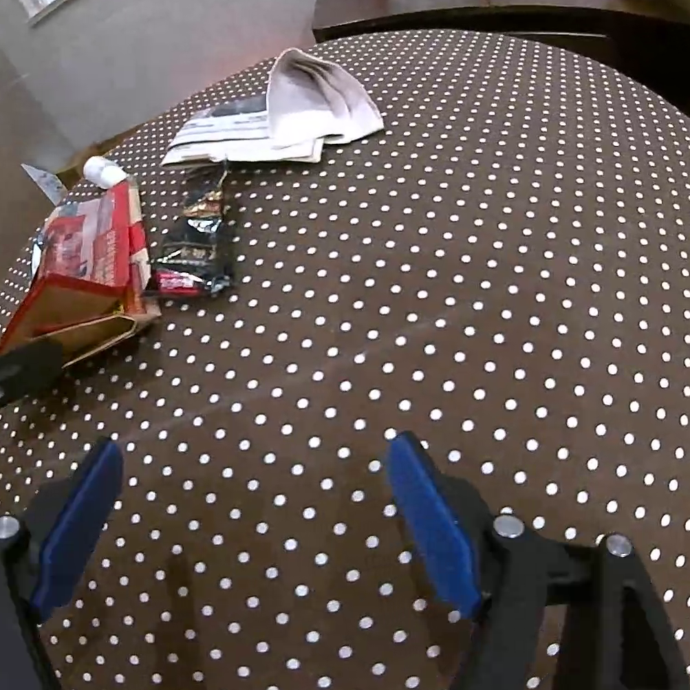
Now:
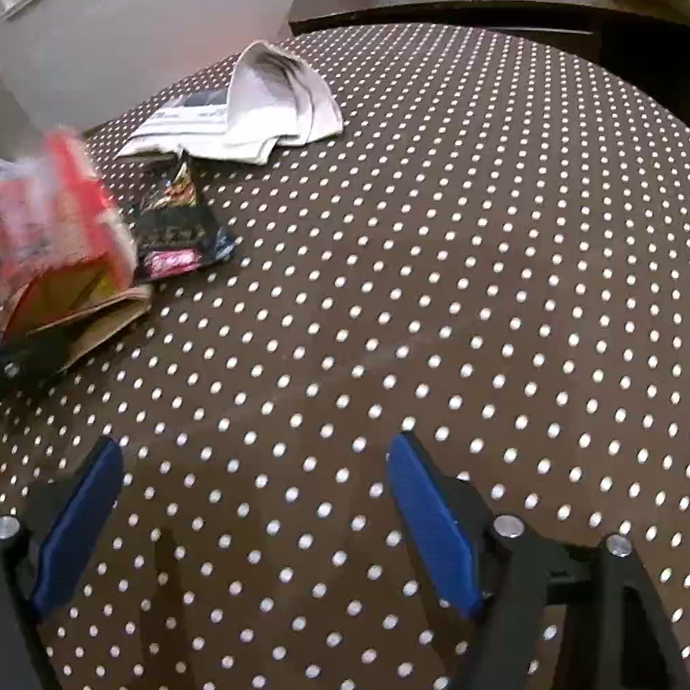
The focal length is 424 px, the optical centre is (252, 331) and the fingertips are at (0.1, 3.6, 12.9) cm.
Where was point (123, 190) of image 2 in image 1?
[166, 198]
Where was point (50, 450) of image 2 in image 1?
[62, 455]
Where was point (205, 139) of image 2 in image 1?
[250, 144]
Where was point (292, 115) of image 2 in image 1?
[330, 118]
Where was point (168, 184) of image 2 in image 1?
[208, 190]
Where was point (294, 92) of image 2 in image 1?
[327, 97]
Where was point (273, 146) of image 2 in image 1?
[322, 145]
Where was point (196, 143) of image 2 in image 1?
[241, 148]
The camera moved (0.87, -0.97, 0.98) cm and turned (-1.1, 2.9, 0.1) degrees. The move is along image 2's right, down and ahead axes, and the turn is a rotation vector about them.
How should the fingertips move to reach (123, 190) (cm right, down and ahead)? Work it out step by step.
In image 1: (166, 198)
Lens distortion: too large to triangulate
Depth ≈ 27.7 cm
Right of the camera ≈ -9.0 cm
Down from the camera ≈ -9.9 cm
From the fingertips = (right, down, depth) - fingertips = (-9.0, -9.9, 27.7) - (0.1, 3.6, 12.9) = (-9.1, -13.5, 14.8) cm
Between the fingers? no
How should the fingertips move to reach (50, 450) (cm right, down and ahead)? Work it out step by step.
In image 1: (62, 455)
Lens distortion: too large to triangulate
Depth ≈ 17.6 cm
Right of the camera ≈ -9.4 cm
Down from the camera ≈ 5.6 cm
From the fingertips = (right, down, depth) - fingertips = (-9.4, 5.6, 17.6) - (0.1, 3.6, 12.9) = (-9.5, 2.0, 4.7) cm
Between the fingers? no
